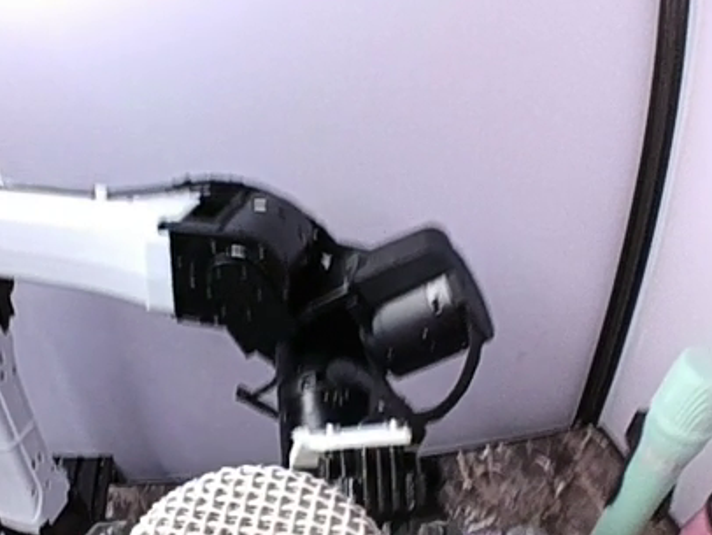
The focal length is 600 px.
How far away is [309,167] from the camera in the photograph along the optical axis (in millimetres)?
633

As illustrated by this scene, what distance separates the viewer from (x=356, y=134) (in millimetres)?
630

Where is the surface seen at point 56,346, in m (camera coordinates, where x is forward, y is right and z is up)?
(0.653, -0.355, -0.098)

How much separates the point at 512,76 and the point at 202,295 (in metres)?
0.487

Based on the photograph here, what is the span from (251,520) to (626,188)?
2.597 ft

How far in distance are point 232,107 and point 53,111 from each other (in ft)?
0.603

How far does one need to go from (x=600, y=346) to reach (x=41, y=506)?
76.5cm

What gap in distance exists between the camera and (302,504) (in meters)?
0.084

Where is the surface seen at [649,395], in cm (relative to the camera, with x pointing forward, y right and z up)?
(78.1, 42.3, -18.1)

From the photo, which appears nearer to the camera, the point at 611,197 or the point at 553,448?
the point at 611,197

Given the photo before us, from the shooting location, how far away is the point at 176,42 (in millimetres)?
539

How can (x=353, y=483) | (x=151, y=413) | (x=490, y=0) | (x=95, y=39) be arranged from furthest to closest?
(x=151, y=413)
(x=490, y=0)
(x=95, y=39)
(x=353, y=483)

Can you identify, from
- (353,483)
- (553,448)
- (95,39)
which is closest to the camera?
(353,483)

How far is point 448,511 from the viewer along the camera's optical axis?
2.324 ft

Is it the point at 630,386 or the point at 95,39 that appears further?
the point at 630,386

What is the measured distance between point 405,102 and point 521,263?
0.884ft

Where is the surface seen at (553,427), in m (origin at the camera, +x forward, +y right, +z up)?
(0.920, 0.323, -0.256)

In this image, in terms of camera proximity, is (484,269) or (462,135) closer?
(462,135)

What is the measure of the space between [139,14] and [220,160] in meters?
0.172

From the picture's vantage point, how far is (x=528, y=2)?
2.007 feet

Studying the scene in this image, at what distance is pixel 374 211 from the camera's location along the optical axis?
26.59 inches

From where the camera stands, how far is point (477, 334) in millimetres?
309

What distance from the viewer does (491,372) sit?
828 millimetres
